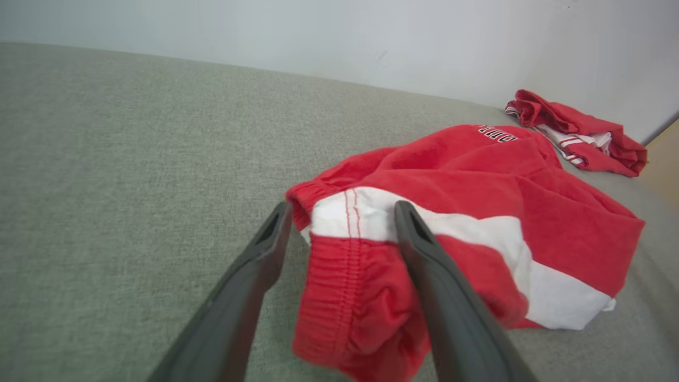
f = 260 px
Distance of the point at 279,124 from the lens?
=> 20.7cm
How far do you reckon the point at 228,279 is from the elastic waistband seen at 323,286?
=> 3.2cm
Range to the point at 116,106?
=> 17.5cm
